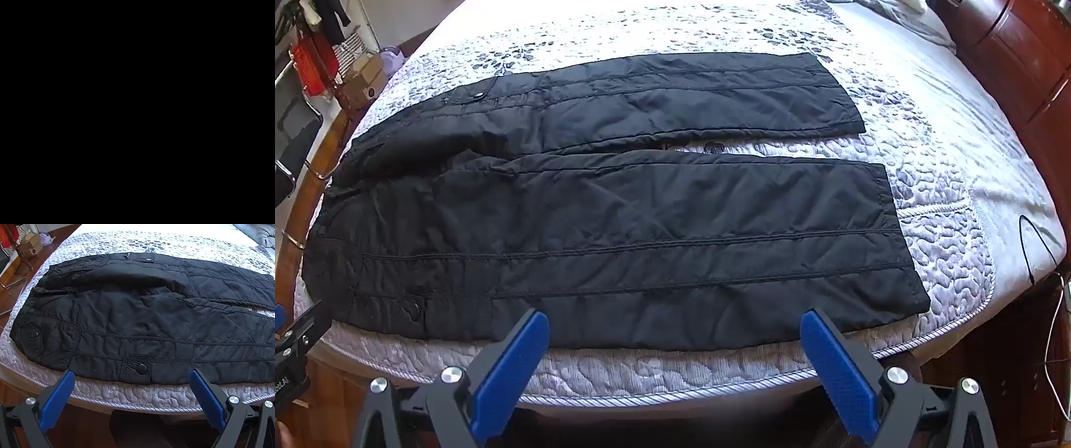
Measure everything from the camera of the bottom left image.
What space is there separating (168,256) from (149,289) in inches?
8.34

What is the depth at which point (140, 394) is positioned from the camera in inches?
10.32

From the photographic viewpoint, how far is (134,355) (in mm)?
283

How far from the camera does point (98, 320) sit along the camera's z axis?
31.7cm

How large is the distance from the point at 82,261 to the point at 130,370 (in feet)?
1.400

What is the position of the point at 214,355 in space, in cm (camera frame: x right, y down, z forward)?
(17.0, 4.3, 28.2)

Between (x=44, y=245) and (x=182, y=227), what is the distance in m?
2.090

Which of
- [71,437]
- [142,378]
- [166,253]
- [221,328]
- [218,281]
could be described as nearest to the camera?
[142,378]

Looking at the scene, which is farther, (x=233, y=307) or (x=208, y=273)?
(x=208, y=273)

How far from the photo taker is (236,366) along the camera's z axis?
0.871 ft

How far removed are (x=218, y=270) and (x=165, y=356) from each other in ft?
1.208

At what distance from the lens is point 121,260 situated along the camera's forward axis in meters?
0.406

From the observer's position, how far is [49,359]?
279 mm

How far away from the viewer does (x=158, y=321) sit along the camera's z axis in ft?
1.011

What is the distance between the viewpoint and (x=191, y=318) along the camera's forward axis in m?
0.317

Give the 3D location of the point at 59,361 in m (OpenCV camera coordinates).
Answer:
(-0.169, 0.058, 0.278)

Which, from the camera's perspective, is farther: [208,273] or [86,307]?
[208,273]

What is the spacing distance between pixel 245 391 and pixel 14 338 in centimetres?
61.4

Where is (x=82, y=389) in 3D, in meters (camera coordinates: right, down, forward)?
(-0.112, 0.113, 0.270)

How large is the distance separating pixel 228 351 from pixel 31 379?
483 mm

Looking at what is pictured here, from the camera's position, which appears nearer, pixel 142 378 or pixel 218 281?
pixel 142 378

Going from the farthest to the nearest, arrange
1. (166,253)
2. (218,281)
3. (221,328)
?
(166,253) > (218,281) > (221,328)

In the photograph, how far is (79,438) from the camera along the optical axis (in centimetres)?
66.4
